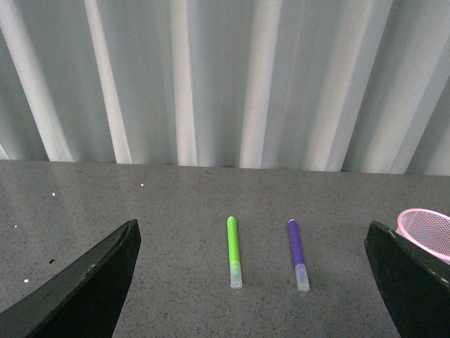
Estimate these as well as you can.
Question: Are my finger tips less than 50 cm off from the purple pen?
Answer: yep

